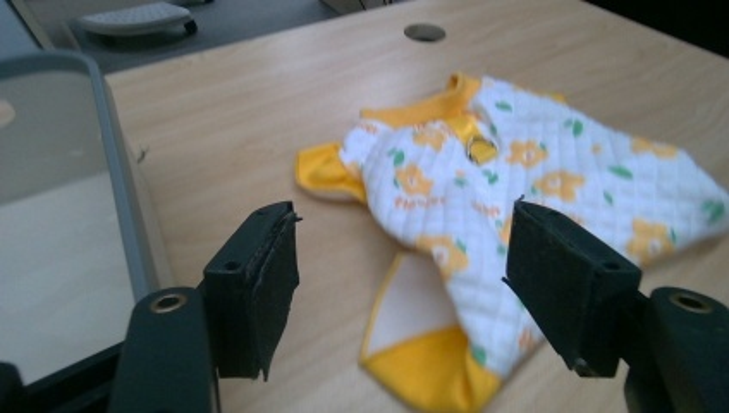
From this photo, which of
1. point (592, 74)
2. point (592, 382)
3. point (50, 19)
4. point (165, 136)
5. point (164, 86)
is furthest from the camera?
point (50, 19)

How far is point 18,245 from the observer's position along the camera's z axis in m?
0.233

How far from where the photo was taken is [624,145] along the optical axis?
0.837 ft

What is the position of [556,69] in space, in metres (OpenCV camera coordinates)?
(0.199, -0.142, 0.385)

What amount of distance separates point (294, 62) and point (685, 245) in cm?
36.0

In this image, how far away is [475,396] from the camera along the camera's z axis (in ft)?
0.529

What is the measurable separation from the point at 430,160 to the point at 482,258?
3.52 inches

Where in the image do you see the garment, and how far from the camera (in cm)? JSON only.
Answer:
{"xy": [518, 172], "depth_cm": 25.8}

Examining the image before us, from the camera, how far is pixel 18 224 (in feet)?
0.793

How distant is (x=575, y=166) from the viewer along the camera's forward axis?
10.04 inches

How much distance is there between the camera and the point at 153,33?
154.3cm

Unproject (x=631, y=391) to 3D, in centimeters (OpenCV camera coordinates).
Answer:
(4.6, 3.2, 6.4)

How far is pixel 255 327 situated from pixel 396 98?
1.011ft

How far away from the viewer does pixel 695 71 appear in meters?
0.387

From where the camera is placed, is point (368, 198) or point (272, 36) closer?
point (368, 198)

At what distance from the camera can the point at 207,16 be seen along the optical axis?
1655 mm

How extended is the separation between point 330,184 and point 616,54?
36.9cm

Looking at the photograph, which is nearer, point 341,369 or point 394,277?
point 341,369
